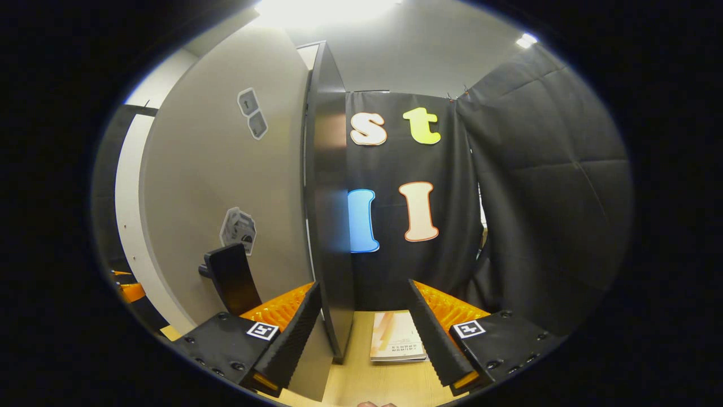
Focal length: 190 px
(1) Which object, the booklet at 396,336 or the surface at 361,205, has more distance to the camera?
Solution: The surface at 361,205 is farther.
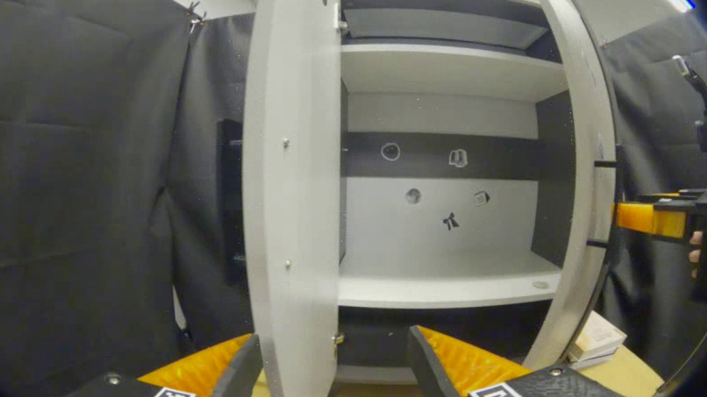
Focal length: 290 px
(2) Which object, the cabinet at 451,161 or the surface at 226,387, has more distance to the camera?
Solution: The cabinet at 451,161 is farther.
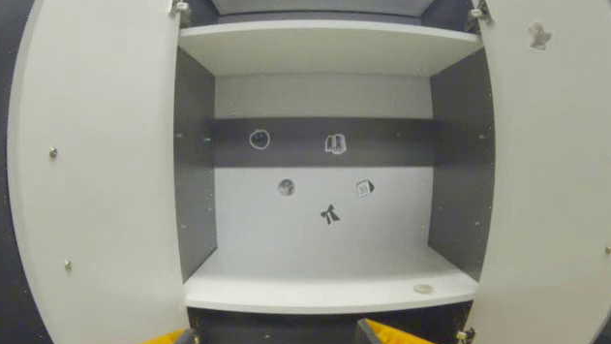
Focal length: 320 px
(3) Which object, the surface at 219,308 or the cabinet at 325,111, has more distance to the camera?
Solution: The cabinet at 325,111 is farther.
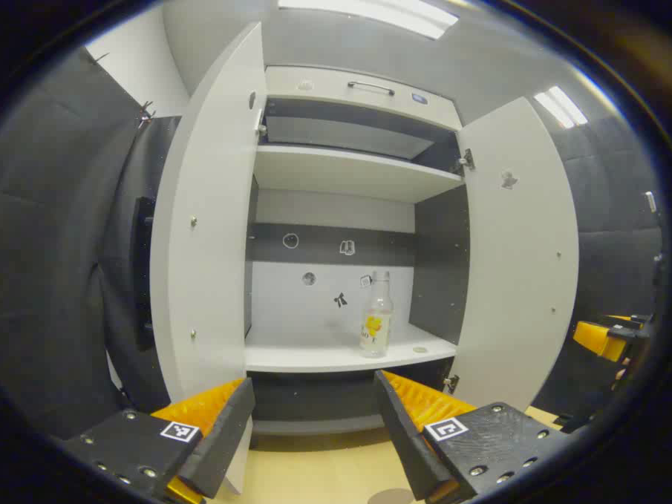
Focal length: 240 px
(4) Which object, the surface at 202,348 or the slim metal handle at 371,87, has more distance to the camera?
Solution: The slim metal handle at 371,87 is farther.
